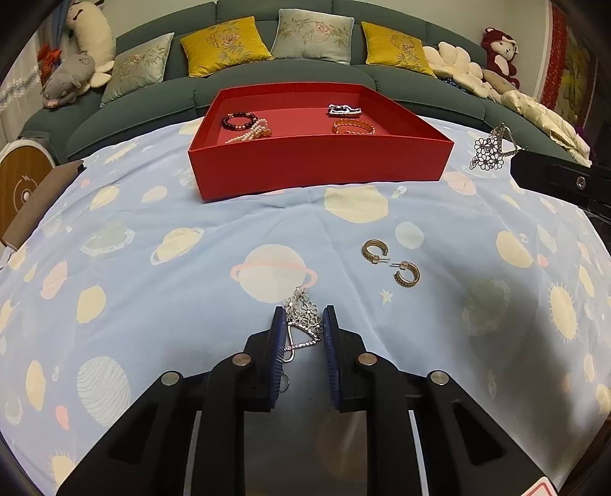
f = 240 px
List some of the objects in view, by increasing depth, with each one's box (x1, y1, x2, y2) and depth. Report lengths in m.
1. red box: [188, 82, 453, 200]; 0.166 m
2. white pearl bracelet: [225, 119, 272, 144]; 0.253 m

